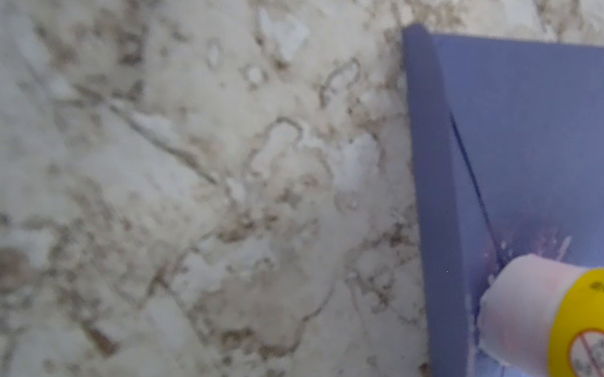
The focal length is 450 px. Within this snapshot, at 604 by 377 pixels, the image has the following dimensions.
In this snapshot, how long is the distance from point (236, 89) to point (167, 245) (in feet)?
0.08

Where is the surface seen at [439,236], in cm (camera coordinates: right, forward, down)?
(2.5, 8.0, 0.8)

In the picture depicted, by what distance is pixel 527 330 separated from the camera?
0.224ft

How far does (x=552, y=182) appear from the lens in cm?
8.7

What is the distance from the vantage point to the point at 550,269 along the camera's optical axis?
71 millimetres

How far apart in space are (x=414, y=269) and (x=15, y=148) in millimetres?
59

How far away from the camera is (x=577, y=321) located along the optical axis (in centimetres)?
6.0

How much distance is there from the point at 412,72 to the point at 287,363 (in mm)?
51

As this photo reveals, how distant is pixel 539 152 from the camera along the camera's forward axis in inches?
3.38

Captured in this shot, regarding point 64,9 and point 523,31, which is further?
point 523,31

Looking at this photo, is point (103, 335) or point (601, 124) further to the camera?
point (601, 124)

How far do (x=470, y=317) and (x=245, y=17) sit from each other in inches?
2.35

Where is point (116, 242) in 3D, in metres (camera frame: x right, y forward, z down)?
(-0.023, 0.071, 0.007)

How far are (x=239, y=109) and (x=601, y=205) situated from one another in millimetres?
80

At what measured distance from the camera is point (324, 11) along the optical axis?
0.257ft

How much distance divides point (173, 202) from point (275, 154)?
16mm

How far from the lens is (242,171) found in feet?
0.25

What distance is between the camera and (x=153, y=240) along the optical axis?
0.236 feet

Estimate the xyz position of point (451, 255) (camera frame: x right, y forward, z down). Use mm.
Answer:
(27, 78, 11)

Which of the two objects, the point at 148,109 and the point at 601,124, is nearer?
the point at 148,109

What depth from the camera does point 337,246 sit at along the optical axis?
0.261ft
